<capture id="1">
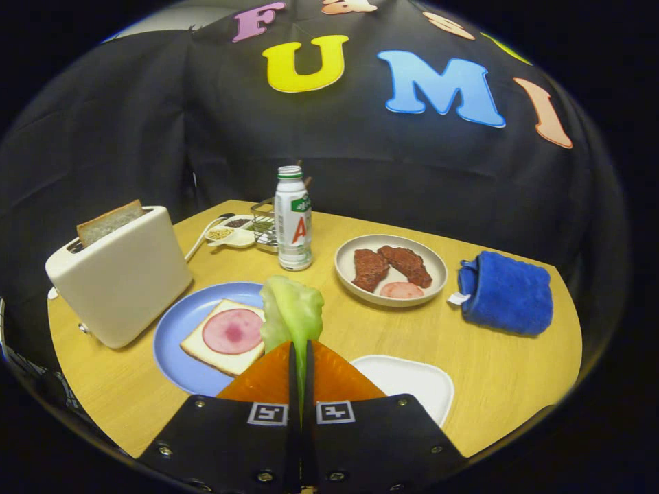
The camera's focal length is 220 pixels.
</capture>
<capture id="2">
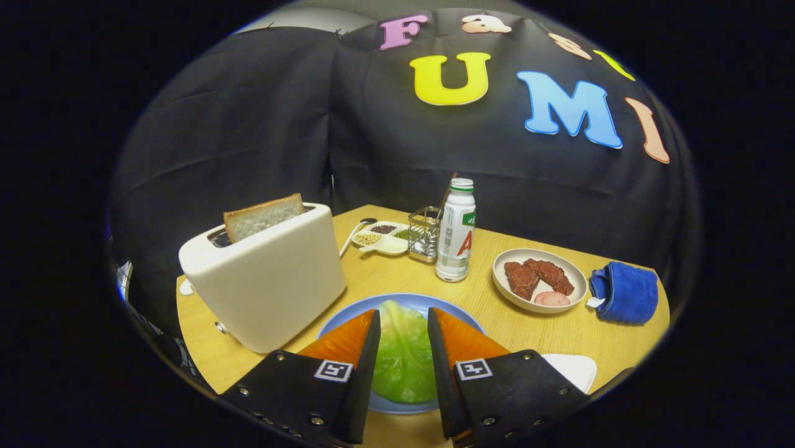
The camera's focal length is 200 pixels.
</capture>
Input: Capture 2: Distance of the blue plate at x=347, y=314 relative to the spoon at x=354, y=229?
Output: approx. 321 mm
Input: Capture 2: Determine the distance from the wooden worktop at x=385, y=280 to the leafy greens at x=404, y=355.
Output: approx. 197 mm
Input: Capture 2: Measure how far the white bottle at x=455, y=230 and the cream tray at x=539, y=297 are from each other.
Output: approx. 210 mm
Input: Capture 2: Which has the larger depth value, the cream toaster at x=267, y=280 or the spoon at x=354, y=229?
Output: the spoon
